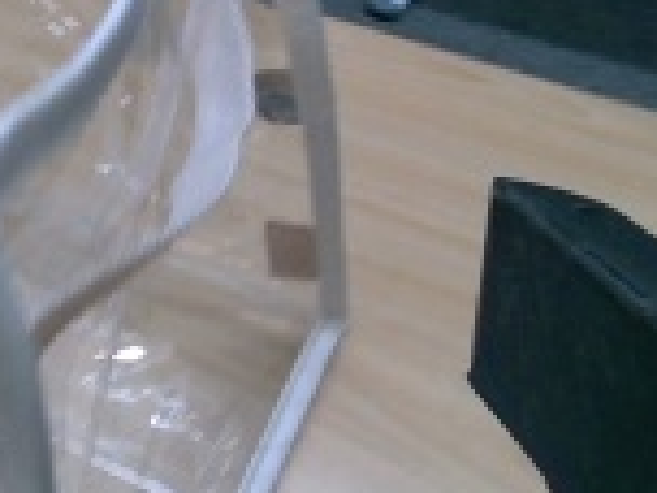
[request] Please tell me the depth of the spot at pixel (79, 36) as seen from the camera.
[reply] 19.8 in
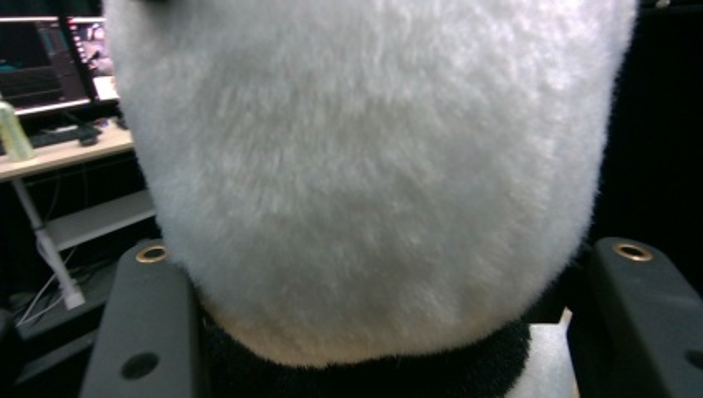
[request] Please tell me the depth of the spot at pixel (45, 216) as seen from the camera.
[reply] 64.3 in
